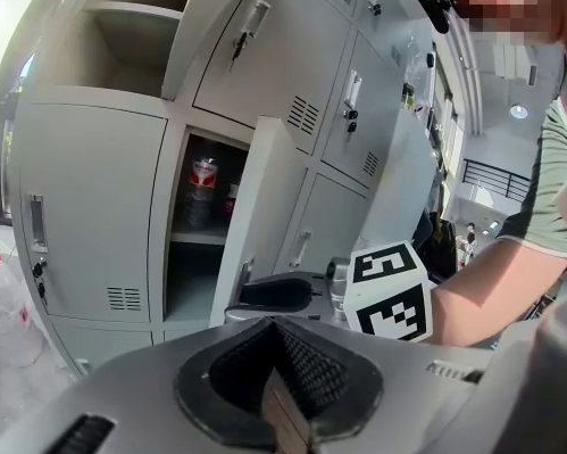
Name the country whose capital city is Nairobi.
Nairobi is the capital of Kenya.

which one is more distant point x=116, y=196 or point x=356, y=217
Format: JSON
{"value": "point x=356, y=217"}

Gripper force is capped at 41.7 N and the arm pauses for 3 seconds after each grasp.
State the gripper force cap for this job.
The gripper force is capped at 41.7 N.

Estimate the distance from the camera to point x=227, y=90. Use metres. Format: JSON
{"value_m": 0.241}

How far back from the lens is the bottle seen at x=200, y=188 in metres? Format: JSON
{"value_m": 0.349}

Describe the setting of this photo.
It is an indoor space in front of a bank of light grey lockers.

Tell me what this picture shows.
A gripper is in front of grey lockers, one of which is open with a clear, red-labelled bottle inside, while a person's arm is visible on the right beside a white block with black-and-white markers.

